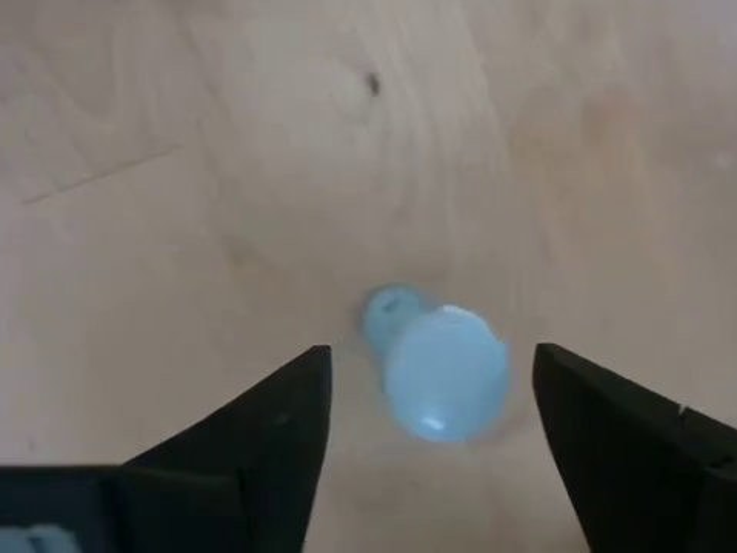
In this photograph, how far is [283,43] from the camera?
5.43 inches

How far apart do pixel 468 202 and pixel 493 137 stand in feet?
0.068

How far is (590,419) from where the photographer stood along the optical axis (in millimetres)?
80

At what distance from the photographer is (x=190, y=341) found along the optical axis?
14.3 cm

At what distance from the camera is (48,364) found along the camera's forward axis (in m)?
0.138

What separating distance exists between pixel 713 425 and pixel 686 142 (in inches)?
4.99

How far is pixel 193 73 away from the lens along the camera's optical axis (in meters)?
0.136

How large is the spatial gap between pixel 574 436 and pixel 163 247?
11.3cm

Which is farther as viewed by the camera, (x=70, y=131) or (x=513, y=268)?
(x=513, y=268)

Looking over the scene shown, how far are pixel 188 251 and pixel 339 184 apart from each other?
0.046 m

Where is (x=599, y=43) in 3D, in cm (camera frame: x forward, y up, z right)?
(15.1, 7.2, 7.2)

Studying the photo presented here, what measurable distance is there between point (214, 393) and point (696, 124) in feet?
0.572

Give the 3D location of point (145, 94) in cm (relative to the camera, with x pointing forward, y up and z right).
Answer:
(13.4, 4.9, -5.9)

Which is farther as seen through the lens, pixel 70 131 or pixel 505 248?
pixel 505 248

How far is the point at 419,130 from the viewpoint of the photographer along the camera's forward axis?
14.6 cm

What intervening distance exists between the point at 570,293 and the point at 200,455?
0.430 feet

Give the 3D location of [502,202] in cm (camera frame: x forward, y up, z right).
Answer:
(15.2, 2.3, 4.1)

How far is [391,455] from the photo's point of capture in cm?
15.6

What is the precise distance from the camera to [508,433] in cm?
16.1

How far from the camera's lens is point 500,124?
14.9cm
